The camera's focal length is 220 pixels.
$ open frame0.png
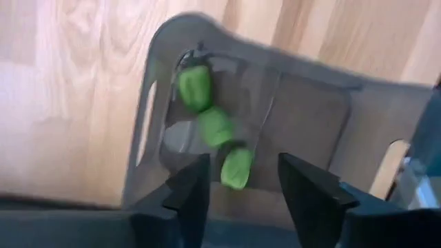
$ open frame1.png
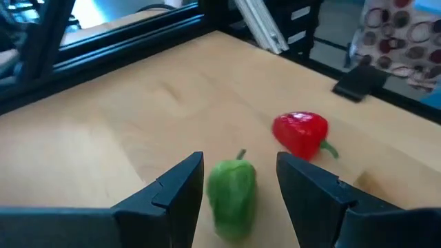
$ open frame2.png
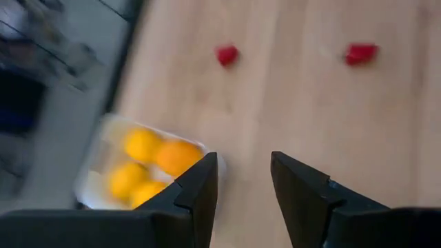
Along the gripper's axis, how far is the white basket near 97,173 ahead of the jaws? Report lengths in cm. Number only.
20.5
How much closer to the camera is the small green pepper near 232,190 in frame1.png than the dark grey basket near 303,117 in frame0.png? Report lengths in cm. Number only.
12.2
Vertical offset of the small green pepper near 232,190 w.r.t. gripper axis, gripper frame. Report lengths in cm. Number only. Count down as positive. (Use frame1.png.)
+0.4
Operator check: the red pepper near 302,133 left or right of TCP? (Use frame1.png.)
right
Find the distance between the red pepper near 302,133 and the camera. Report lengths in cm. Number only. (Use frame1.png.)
13.0
